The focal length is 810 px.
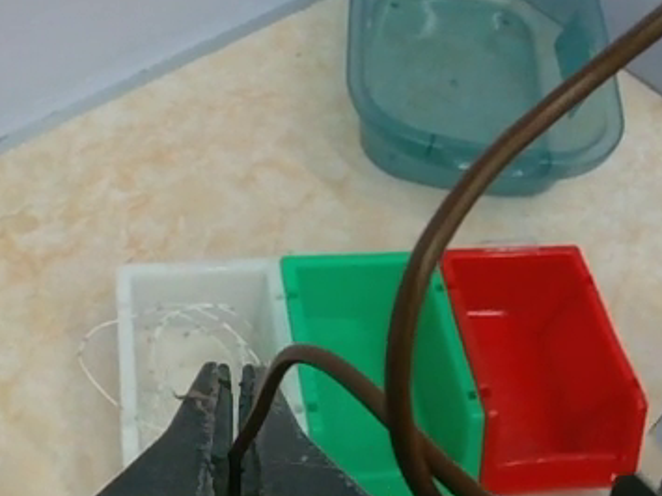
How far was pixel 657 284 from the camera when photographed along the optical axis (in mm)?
757

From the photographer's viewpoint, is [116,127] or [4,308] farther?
[116,127]

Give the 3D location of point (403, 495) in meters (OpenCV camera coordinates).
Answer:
(0.048, 0.169, 0.552)

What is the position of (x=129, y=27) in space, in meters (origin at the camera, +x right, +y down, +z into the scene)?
(-0.198, -0.216, 0.779)

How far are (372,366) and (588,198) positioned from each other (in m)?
0.299

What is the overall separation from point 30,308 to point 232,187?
8.46 inches

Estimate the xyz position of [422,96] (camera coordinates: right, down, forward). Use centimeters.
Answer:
(9.1, -15.6, 85.5)

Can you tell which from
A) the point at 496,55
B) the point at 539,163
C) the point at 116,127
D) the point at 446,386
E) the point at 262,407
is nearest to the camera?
the point at 262,407

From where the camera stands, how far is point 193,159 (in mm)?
751

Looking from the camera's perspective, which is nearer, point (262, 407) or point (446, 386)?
point (262, 407)

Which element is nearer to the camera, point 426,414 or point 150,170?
point 426,414

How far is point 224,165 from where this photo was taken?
75.4 cm

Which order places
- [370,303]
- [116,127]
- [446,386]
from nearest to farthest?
[446,386] < [370,303] < [116,127]

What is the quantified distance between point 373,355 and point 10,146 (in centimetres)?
38.3

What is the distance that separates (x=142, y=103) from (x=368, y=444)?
40.1 cm

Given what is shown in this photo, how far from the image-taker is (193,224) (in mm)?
705

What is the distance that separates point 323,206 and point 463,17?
0.337 meters

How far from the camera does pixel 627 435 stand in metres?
0.592

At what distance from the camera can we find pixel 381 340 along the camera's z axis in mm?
666

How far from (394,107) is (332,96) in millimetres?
63

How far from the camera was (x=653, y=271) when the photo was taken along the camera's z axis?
30.10 inches

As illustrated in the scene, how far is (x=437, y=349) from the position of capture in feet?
1.975

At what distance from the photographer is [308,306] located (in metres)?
0.645
